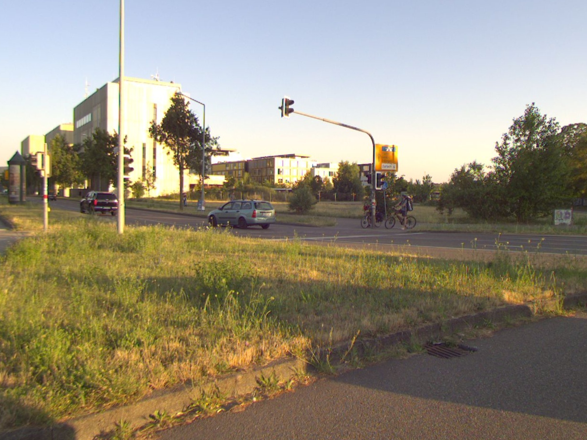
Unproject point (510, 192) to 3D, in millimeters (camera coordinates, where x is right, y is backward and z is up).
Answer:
(14533, -31401, 1787)

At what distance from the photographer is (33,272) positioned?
776cm

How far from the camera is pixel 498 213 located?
3245 cm

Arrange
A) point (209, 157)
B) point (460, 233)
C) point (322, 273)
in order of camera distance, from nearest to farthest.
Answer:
point (322, 273)
point (460, 233)
point (209, 157)

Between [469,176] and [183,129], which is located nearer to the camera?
[469,176]

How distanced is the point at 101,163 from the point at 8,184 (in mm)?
23895

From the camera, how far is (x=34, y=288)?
258 inches

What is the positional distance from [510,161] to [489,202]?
12.2ft

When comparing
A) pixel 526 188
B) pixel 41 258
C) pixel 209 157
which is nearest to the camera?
pixel 41 258

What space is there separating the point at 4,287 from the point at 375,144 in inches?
873

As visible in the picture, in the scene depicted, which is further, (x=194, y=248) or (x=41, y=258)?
(x=194, y=248)

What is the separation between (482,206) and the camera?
1262 inches

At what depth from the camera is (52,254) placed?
9611mm

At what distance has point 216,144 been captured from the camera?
145 ft

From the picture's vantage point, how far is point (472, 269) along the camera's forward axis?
8009 mm

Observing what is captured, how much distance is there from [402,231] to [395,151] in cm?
575

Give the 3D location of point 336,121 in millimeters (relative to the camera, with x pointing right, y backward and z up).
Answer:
(2254, -24623, 4986)

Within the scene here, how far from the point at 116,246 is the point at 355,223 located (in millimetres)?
19651

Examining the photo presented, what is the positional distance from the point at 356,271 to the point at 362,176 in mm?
20125

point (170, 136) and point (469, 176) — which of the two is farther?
point (170, 136)

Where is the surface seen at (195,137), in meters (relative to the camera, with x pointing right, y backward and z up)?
(-9.57, -45.93, 7.75)

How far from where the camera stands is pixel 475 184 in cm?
3157

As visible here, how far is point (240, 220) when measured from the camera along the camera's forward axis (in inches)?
956
